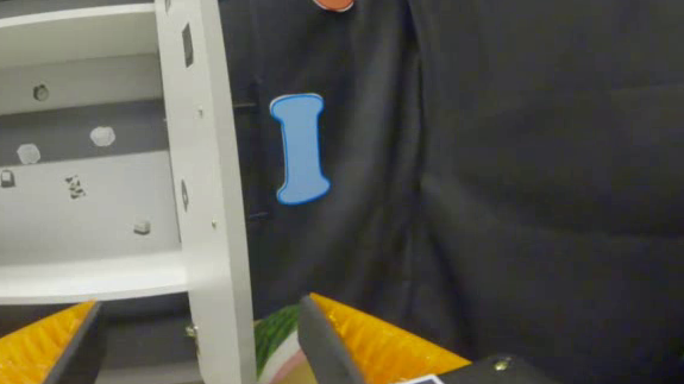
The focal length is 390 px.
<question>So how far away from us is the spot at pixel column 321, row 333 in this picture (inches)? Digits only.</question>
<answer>5.3</answer>
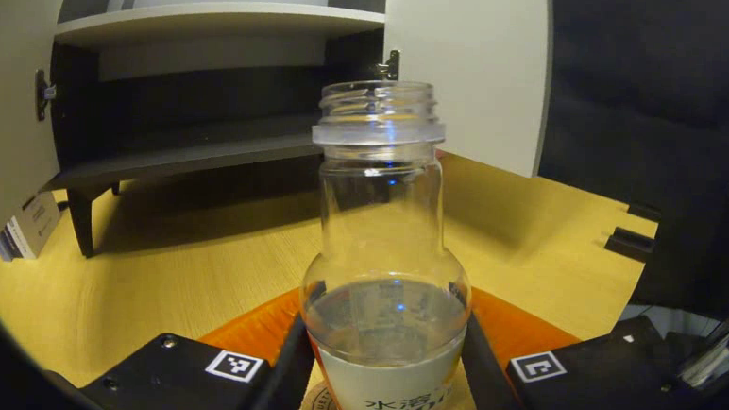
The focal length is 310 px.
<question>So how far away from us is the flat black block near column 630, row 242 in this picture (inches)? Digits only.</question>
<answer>11.0</answer>
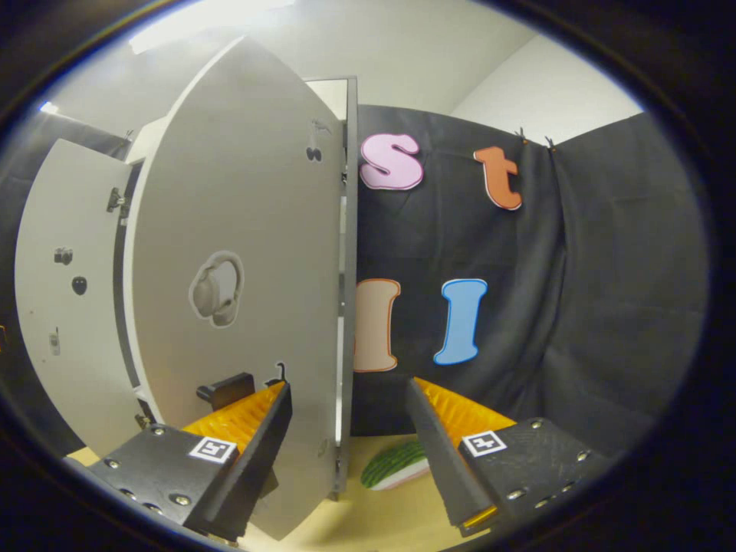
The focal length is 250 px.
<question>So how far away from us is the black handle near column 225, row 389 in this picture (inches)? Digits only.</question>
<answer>4.0</answer>
